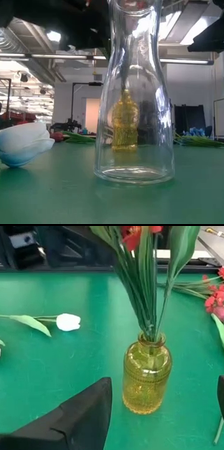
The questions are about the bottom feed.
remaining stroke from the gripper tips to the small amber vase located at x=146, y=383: 15.7 centimeters.
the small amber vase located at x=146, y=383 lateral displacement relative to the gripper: 0.6 centimeters to the left.
